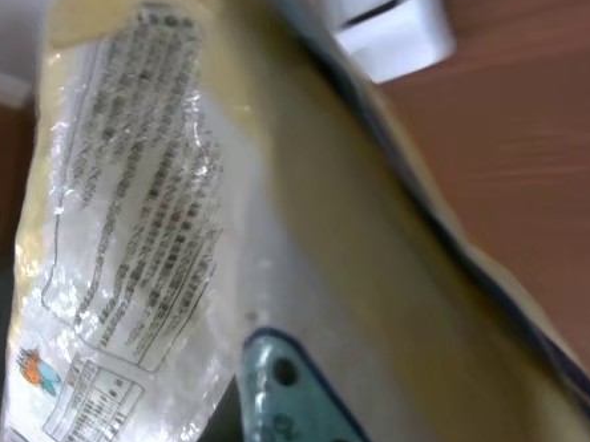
- Let me know the depth of point 510,105. I need it in mm. Answer in JSON.
- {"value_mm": 344}
- Point 578,40 closer than point 472,11? Answer in JSON.
- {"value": true}
- Checking: how far is point 475,102 from point 472,11? I need it in mm. Answer in JSON.
- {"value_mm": 85}
- Measure the straight-line distance from point 476,9 to point 510,105. I need it in mm. Answer in JSON.
- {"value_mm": 96}
- How far from the camera would you say point 476,9 is? I need it in mm. Answer in JSON.
- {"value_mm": 374}
- Give an estimate of the distance between point 578,40 and point 464,90. I need it in mm. Answer in JSON.
- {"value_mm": 84}
- How much distance separates the camera from point 475,102? I need it in mm. Answer in JSON.
- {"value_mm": 361}
- Taking 210 mm as the threshold, is point 496,96 beyond it from the camera? Answer in JSON.
- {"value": true}
